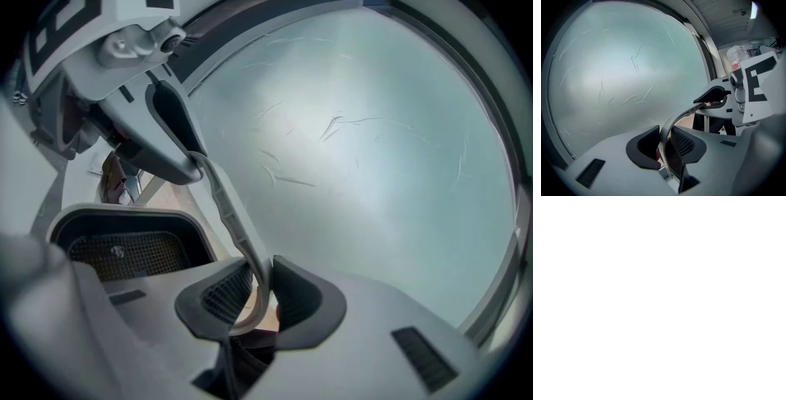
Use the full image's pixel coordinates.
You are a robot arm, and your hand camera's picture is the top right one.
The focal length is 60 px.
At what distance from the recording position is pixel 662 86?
0.286 meters

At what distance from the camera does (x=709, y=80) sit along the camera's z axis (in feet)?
2.793

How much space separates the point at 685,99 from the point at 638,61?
366mm

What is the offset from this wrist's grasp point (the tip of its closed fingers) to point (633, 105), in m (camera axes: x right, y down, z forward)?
(-0.124, -0.021, 0.095)

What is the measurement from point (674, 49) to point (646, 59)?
273 mm

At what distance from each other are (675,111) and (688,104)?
0.524 ft

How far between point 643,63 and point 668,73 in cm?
14.3

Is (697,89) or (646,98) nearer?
(646,98)

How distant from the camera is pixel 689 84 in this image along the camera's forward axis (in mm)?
445

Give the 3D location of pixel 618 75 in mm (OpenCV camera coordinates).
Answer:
(-166, -78, 171)

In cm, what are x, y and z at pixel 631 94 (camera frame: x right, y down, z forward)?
(-12.4, -1.1, 20.0)

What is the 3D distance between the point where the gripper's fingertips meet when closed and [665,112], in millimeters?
187

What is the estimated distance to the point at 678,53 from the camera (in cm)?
37.8

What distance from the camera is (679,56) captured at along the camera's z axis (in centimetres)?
38.9

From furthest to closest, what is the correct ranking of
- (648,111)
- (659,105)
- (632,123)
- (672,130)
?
(659,105) > (648,111) > (632,123) > (672,130)

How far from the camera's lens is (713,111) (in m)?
0.097

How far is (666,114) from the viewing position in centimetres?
29.6

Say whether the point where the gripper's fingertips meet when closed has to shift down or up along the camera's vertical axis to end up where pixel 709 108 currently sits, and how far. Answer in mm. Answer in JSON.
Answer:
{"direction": "up", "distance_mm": 30}

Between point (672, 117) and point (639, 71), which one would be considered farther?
point (639, 71)

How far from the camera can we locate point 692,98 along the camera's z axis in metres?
0.468

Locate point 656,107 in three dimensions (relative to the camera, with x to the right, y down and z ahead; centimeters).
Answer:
(-3.6, 4.6, 26.2)

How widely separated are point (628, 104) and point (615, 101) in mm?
46

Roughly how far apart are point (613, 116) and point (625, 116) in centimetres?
4.5

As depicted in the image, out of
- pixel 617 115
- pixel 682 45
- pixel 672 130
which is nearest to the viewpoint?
pixel 672 130

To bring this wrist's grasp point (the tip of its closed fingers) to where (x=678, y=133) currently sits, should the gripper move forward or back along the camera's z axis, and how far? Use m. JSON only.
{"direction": "back", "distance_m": 0.037}

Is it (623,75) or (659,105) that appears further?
(659,105)

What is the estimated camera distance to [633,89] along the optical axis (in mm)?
204
